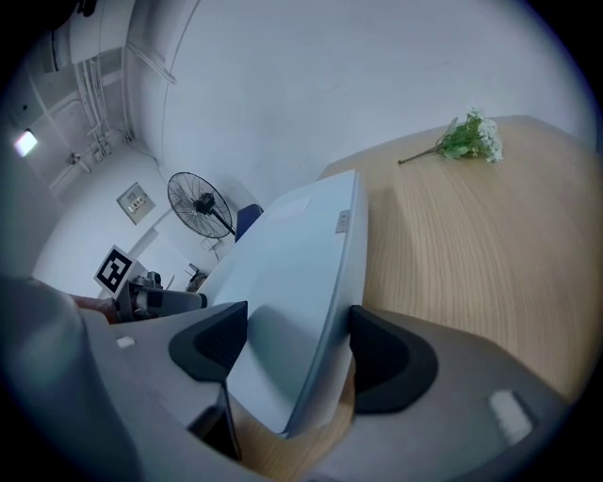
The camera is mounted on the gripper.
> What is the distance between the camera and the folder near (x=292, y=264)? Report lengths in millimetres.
Approximately 112 mm.
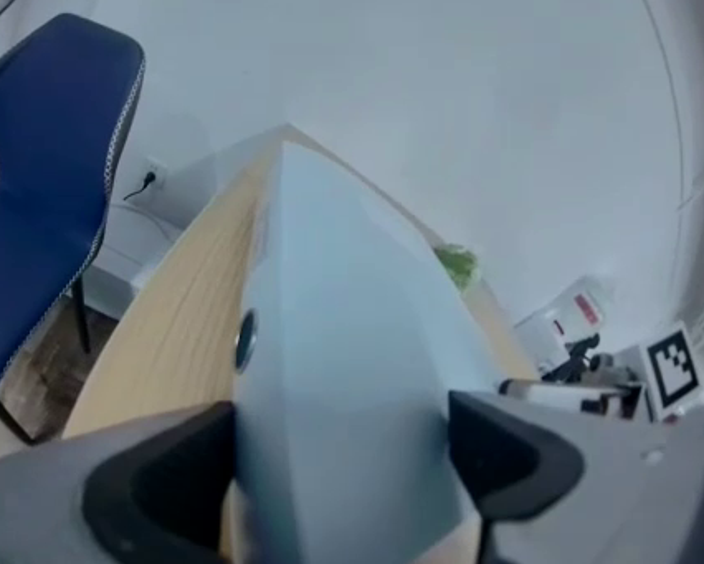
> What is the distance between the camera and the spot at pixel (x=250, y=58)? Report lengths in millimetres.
Approximately 494 mm.
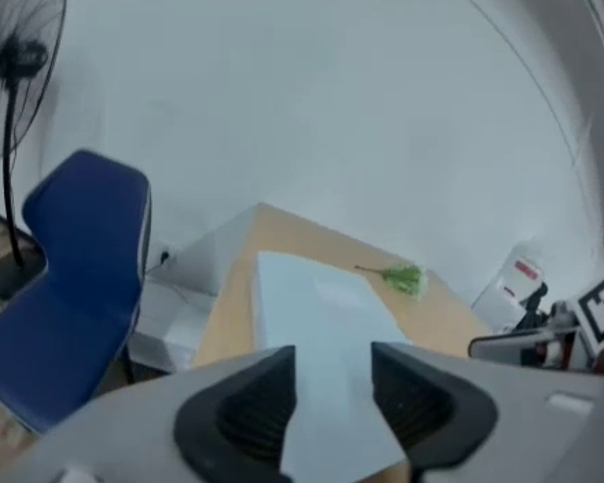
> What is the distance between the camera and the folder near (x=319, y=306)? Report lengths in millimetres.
Approximately 295 mm.
